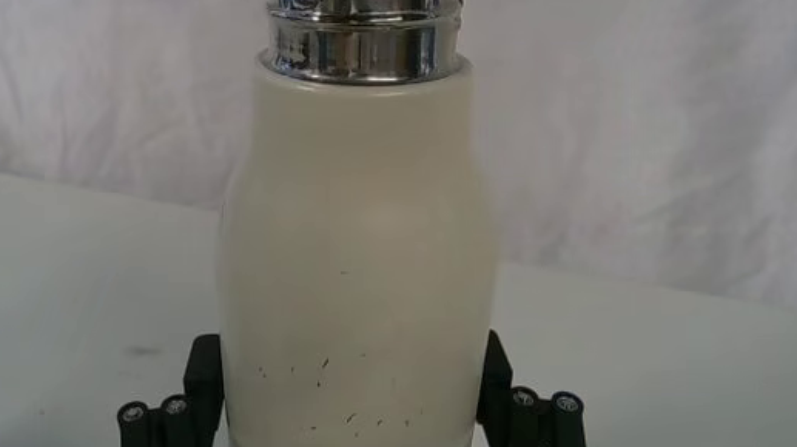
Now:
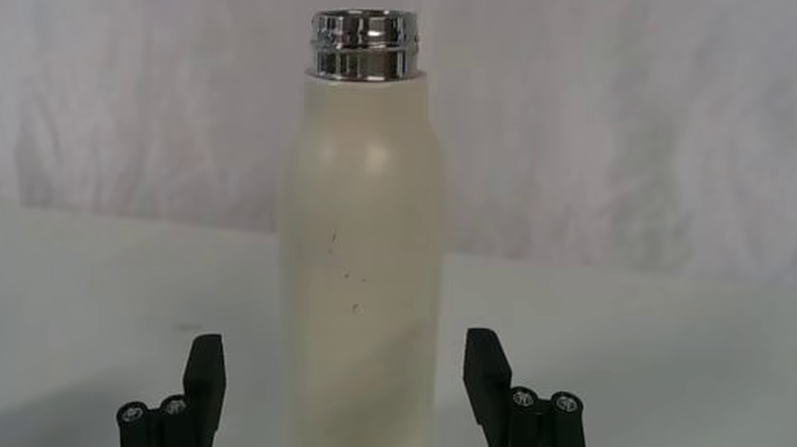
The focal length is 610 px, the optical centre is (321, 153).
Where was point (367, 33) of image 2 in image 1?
out of view
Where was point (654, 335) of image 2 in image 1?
[733, 395]
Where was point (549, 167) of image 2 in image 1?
[599, 155]
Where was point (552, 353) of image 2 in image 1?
[600, 417]
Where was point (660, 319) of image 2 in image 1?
[739, 371]
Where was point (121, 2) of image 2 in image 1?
out of view
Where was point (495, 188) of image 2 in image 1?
[530, 177]
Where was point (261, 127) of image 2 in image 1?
[250, 86]
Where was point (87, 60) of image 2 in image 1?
out of view
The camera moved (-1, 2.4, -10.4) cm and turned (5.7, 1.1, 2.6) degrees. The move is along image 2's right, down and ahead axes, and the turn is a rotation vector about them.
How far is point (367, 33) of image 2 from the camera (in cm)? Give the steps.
Match in image 1: out of view, so can't triangulate
Depth by eye ≈ 22.2 cm
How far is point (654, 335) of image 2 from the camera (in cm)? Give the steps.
Match in image 1: (733, 395)
Lens distortion: small
With the camera's turn undone = (733, 395) rotated by (-5.7, -1.1, -2.6) degrees = (746, 445)
Parallax in y = 445 − 335 = 110 px
Pixels from centre = 445 − 153 = 292 px
Depth = (focal length × move down − pixels from centre × move ahead) / parallax = (610 × 2.4 − 292 × (-10.4)) / 110 = (1464 − (-3036.8)) / 110 = 4500.8 / 110 = 40.9 cm
